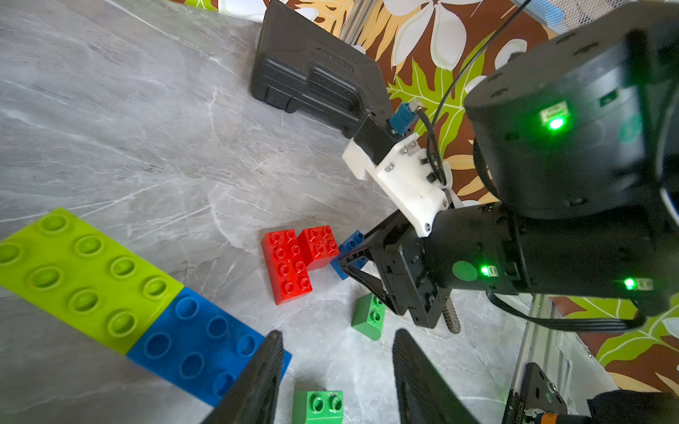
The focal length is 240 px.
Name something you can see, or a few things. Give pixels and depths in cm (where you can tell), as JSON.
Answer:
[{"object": "blue square brick", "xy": [339, 267]}, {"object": "green square brick", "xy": [317, 405], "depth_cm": 17.9}]

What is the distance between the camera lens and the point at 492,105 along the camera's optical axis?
0.099 metres

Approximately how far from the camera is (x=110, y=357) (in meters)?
0.158

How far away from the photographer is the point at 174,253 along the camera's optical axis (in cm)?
20.5

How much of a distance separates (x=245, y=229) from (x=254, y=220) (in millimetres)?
13

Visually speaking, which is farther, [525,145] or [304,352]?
[304,352]

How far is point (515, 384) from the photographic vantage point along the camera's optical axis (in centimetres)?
33.2

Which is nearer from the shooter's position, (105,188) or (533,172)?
(533,172)

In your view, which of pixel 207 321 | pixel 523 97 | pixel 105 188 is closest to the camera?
pixel 523 97

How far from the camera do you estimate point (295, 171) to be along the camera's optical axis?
0.321 metres

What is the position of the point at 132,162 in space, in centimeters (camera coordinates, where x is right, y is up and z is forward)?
(-19.2, 4.2, 22.3)

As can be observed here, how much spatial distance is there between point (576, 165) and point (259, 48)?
1.142ft

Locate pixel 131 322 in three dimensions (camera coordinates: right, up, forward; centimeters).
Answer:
(-8.6, -4.4, 10.0)

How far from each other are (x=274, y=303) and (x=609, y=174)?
0.232 metres

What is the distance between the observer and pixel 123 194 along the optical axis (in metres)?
0.207

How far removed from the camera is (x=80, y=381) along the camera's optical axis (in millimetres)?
147

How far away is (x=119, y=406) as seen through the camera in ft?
0.491

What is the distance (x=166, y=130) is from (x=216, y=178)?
72 mm
